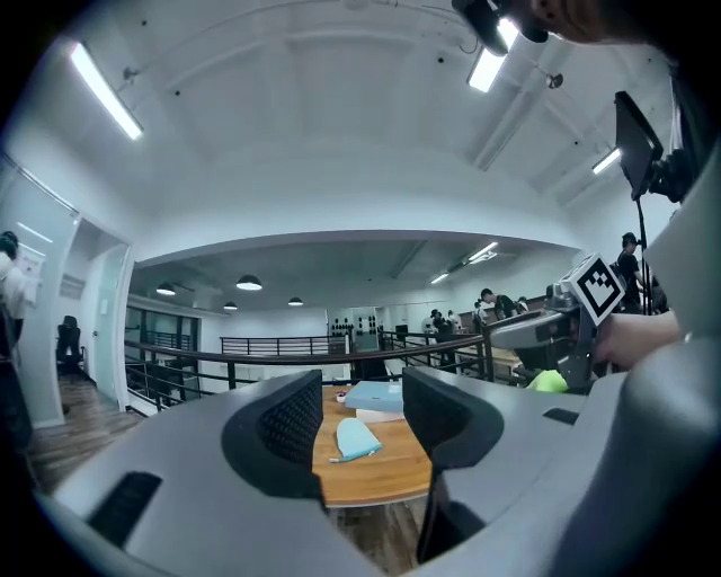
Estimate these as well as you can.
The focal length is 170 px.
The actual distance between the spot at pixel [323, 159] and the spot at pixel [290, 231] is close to 1.1m.
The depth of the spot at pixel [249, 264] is 4.7m.
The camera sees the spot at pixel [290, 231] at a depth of 1.5m.
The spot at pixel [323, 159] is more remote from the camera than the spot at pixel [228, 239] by 0.3m.
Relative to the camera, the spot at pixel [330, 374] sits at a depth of 6.4m.
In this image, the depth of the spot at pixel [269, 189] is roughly 1.6m.
